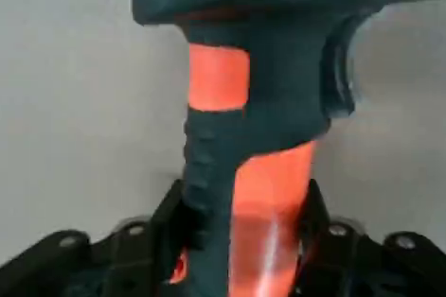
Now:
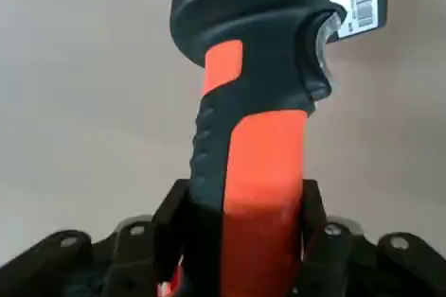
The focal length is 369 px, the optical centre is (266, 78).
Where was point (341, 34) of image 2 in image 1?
moved
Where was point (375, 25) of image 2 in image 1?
moved
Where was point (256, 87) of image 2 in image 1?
moved
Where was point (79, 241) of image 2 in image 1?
on the gripper
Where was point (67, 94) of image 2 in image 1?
out of view
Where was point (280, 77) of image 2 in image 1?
moved
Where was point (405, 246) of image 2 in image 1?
on the gripper
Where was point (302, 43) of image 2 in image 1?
moved
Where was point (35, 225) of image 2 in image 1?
out of view
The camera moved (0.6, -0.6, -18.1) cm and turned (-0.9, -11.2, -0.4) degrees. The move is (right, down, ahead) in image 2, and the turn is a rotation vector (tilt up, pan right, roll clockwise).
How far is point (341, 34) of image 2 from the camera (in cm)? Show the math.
In image 1: it moved, so can't triangulate
Depth ~ 15.8 cm
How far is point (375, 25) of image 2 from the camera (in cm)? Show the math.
In image 1: it moved, so can't triangulate
Depth ~ 15.7 cm
